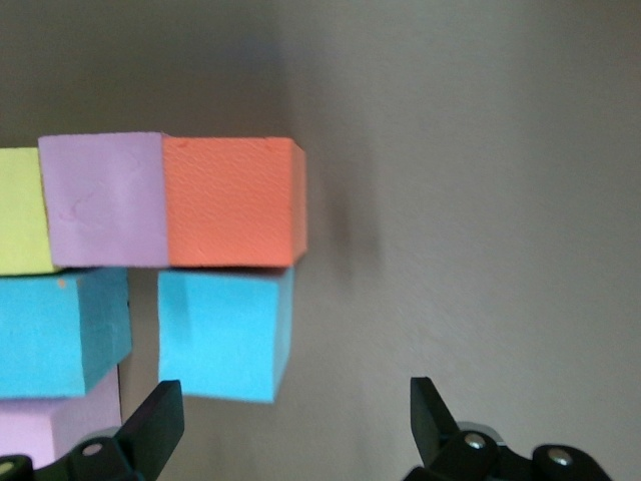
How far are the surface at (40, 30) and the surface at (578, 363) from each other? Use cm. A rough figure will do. That's roughly 39 centimeters.
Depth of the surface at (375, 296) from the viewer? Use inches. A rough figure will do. About 10 inches.
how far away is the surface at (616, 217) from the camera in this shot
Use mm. It's about 230 millimeters away.
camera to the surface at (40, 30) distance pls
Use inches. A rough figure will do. It's about 9 inches away.
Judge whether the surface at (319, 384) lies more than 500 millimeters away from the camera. No.
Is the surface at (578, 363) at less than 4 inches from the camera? No.
